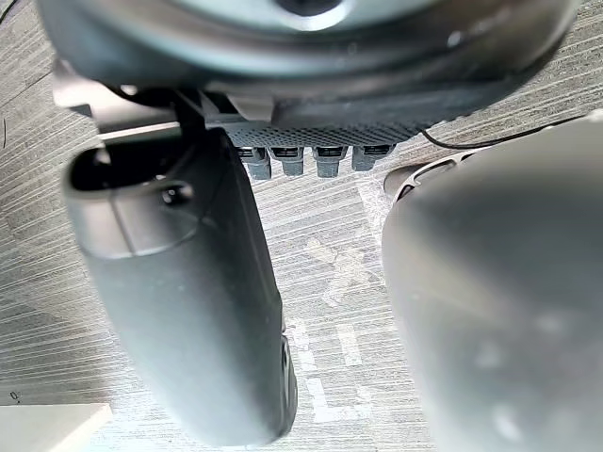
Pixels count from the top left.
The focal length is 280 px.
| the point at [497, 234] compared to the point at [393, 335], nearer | the point at [497, 234] |
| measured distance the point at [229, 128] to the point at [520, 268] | 15.6 cm |
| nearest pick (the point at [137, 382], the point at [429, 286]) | the point at [429, 286] |
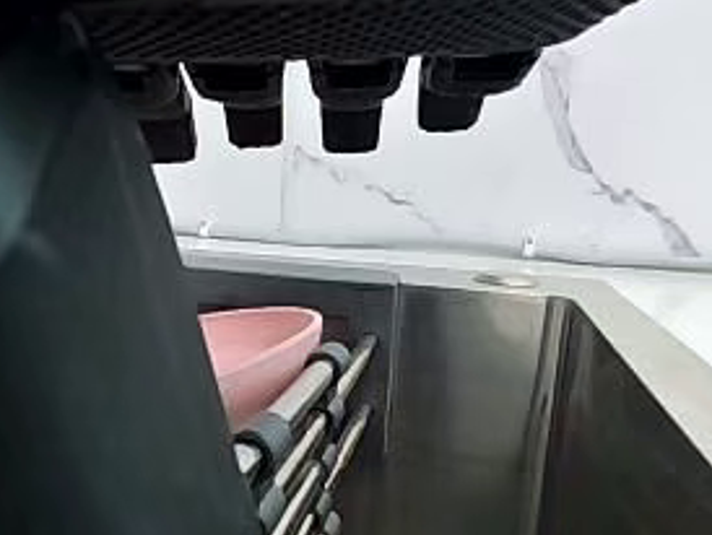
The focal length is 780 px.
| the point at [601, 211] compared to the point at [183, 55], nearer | the point at [183, 55] |
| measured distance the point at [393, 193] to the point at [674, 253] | 16.9 cm |
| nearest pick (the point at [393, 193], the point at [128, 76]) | the point at [128, 76] |
